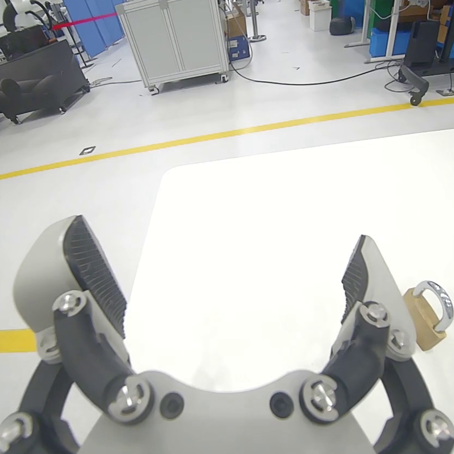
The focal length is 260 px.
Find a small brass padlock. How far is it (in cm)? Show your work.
Location: (430, 328)
Edge pixels: (421, 282), (440, 340)
Size in pixels = sqrt((440 - 421)^2 + (340 - 282)^2) = 61 px
Real size: about 4.8 cm
Distance = focal length * real size / size in pixels = 260 * 4.8 / 61 = 20.5 cm
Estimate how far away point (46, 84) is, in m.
2.722
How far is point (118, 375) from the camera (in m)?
0.068
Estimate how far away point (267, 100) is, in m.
2.243
